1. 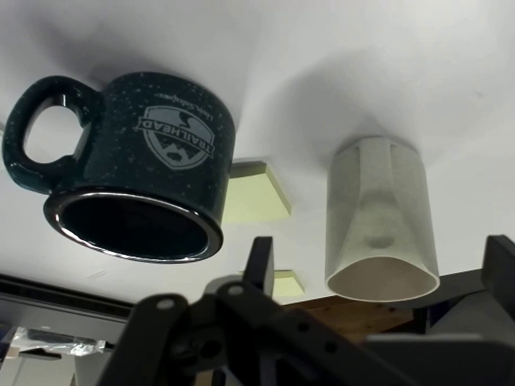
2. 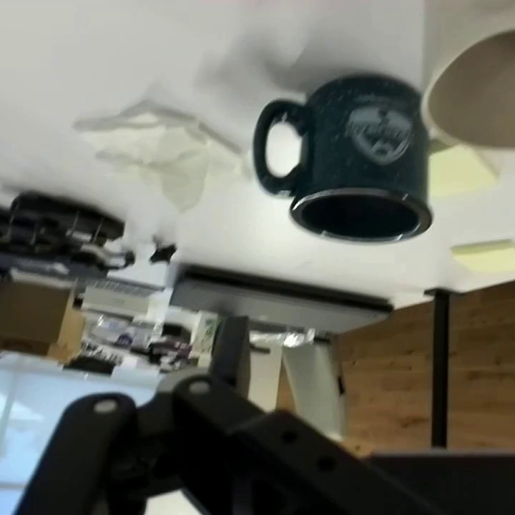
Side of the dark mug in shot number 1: left.
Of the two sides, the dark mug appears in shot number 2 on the right.
